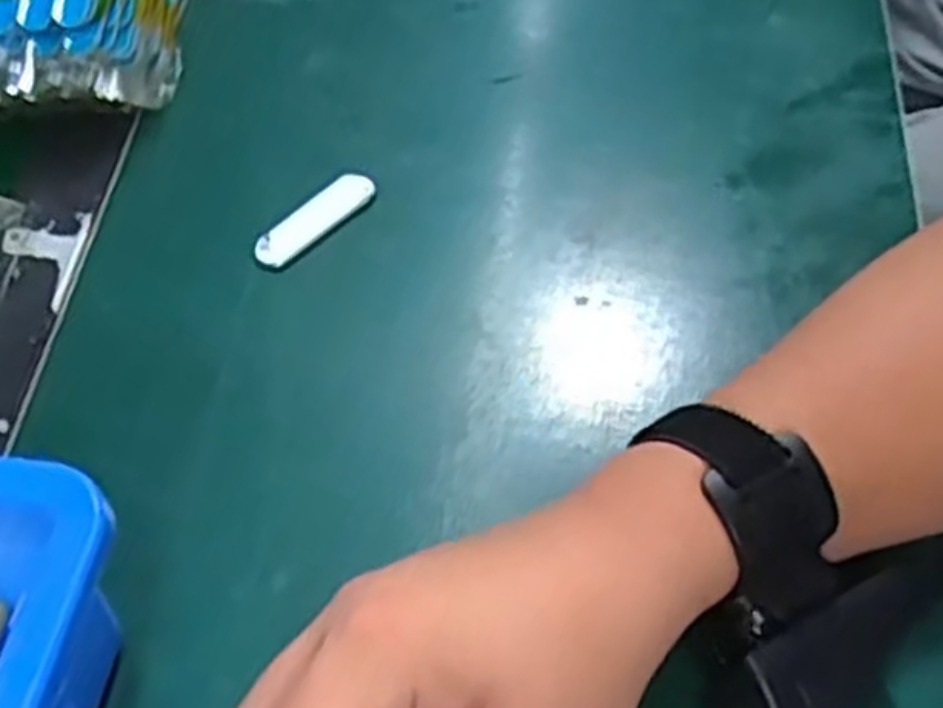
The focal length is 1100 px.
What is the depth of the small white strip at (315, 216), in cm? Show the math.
Endpoints: (257, 264), (371, 178)
Real span ≈ 6.0 cm
Span in pixels = √((371 − 257)² + (264 − 178)²) = 143 px
Depth = focal length × real span / span in pixels = 1100 × 6.0 / 143 = 46.2 cm
